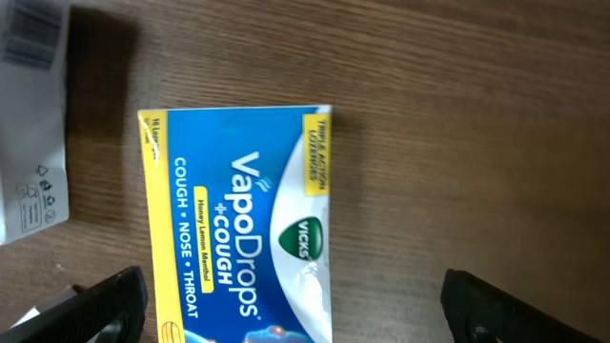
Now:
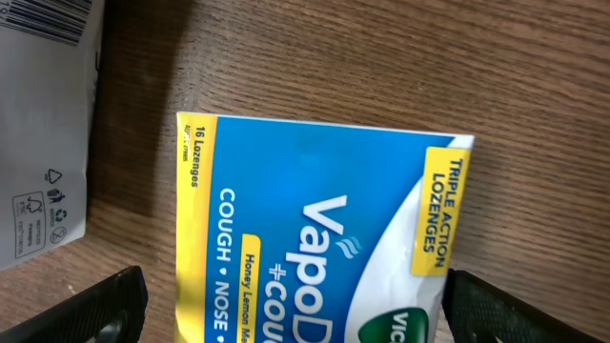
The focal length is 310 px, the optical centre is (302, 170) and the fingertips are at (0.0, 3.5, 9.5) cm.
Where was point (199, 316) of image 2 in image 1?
[170, 251]
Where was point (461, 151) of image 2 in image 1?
[324, 115]
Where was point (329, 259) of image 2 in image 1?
[253, 194]
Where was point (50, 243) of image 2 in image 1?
[45, 222]
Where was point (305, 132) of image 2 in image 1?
[225, 115]
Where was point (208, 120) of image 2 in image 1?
[161, 113]
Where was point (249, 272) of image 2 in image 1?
[201, 212]
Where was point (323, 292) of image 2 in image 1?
[252, 217]
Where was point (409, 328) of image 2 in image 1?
[310, 231]
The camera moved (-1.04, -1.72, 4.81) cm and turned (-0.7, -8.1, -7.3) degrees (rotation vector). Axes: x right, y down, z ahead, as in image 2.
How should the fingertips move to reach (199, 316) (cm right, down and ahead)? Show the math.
Same point in image 1: (170, 251)
Lens distortion: small
With the camera's turn undone = (170, 251) rotated by (0.7, 8.1, 7.3) degrees = (211, 229)
Disparity in y = 229 - 316 = -87 px
Pixels from centre = 229 - 170 = 59 px
Depth = (focal length · move down - pixels from centre · move ahead) / disparity = (310 · (-1.72) - 59 · 4.81) / (-87) = (-533.2 - 283.79) / (-87) = -816.99 / (-87) = 9.4 cm
Right of the camera = (x - centre x) · depth / focal length = (199 - 302) · 9.4 / 310 = -3.1 cm
Down from the camera = (y - centre y) · depth / focal length = (316 - 170) · 9.4 / 310 = 4.4 cm
From the fingertips = (right, down, depth) - fingertips = (-3.1, 4.4, 9.4) - (0.0, 3.5, 9.5) = (-3.1, 0.9, -0.1) cm
Between the fingers? maybe
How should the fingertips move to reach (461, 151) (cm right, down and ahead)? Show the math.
Same point in image 1: (324, 115)
Lens distortion: small
With the camera's turn undone = (324, 115) rotated by (0.7, 8.1, 7.3) degrees = (376, 116)
Disparity in x = 376 - 461 = -85 px
Pixels from centre = 376 - 302 = 74 px
Depth = (focal length · move right - pixels from centre · move ahead) / disparity = (310 · (-1.04) - 74 · 4.81) / (-85) = (-322.4 - 355.94) / (-85) = -678.34 / (-85) = 8.0 cm
Right of the camera = (x - centre x) · depth / focal length = (461 - 302) · 8.0 / 310 = 4.1 cm
Down from the camera = (y - centre y) · depth / focal length = (151 - 170) · 8.0 / 310 = -0.5 cm
From the fingertips = (right, down, depth) - fingertips = (4.1, -0.5, 8.0) - (0.0, 3.5, 9.5) = (4.1, -4.0, -1.5) cm
Between the fingers? no
